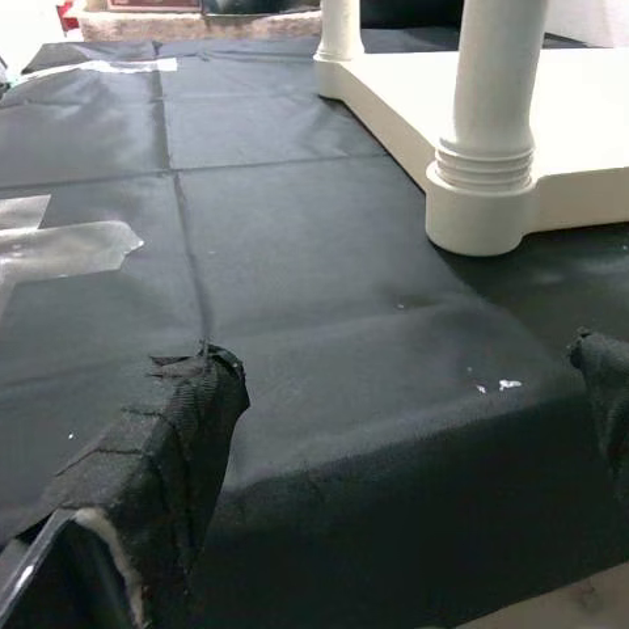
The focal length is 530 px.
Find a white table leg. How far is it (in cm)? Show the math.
Location: (341, 45)
Opposite edges: (319, 49), (363, 49)
Size in the image = 363 - 319 = 44 px
True size ≈ 4.2 cm
Distance = focal length × true size / size in the image = 530 × 4.2 / 44 = 50.6 cm
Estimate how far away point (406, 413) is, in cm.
18.6
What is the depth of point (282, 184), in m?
0.351
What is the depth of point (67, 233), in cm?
28.7
